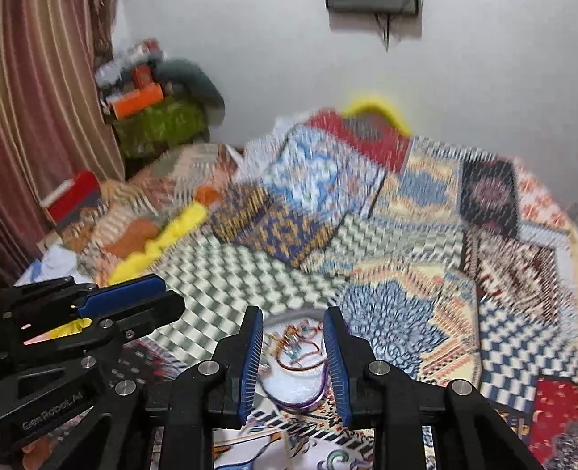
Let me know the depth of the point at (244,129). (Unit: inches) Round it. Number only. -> 63
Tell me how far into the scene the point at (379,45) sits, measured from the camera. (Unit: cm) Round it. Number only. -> 98
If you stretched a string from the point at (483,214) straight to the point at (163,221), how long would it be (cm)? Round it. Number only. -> 85
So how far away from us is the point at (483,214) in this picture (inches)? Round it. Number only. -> 18
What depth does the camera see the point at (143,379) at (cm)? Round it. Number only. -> 24
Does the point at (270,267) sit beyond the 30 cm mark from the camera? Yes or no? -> Yes
